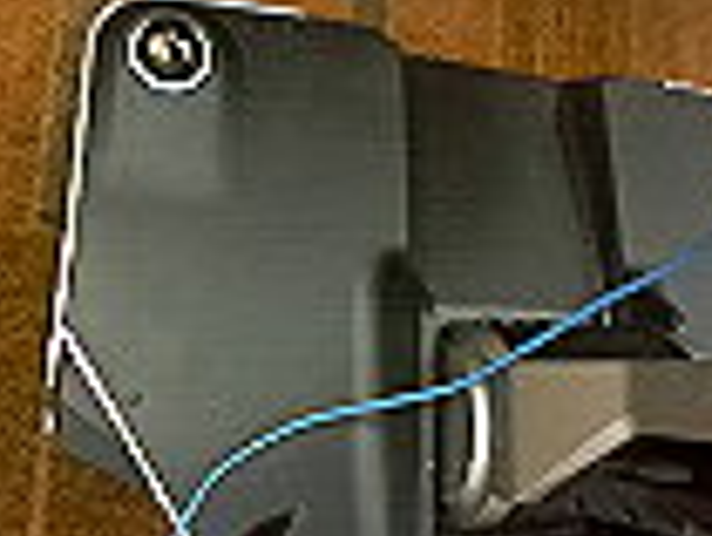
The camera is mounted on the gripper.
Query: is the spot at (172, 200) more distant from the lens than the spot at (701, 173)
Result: no
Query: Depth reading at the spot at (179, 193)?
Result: approx. 0.419 meters
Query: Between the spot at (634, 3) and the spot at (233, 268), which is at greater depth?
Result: the spot at (634, 3)
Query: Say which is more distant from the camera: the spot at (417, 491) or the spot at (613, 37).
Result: the spot at (613, 37)
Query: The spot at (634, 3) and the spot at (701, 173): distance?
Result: approx. 0.468 meters
